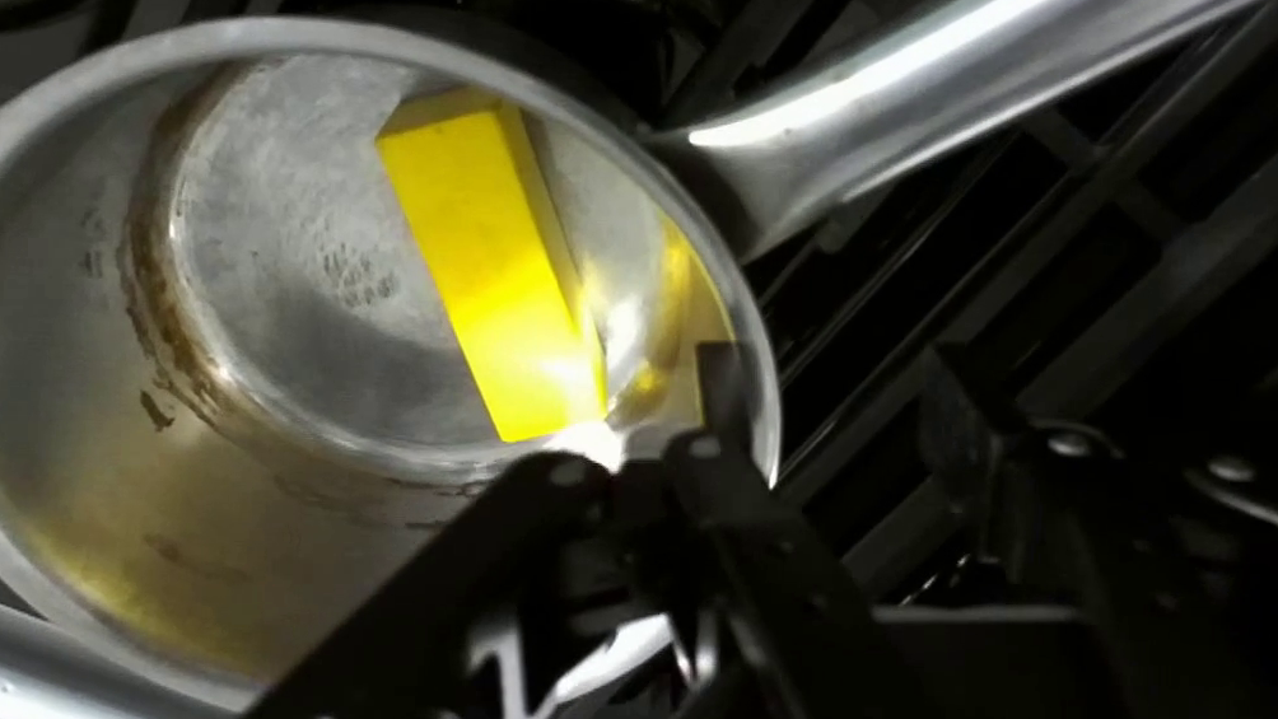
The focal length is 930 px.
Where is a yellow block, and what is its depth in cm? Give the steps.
Position in the image: (494, 270)
Endpoints: (439, 95), (551, 433)
Size in the image = √((551 - 439)² + (433 - 95)²) = 356 px
Real size ≈ 8.3 cm
Distance = focal length × real size / size in the image = 930 × 8.3 / 356 = 21.7 cm
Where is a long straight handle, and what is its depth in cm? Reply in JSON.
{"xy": [1016, 20], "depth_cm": 13.6}
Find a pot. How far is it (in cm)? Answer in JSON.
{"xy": [266, 200], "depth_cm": 22.1}
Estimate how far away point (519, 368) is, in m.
0.219
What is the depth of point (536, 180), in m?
0.212
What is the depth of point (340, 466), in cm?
23.9
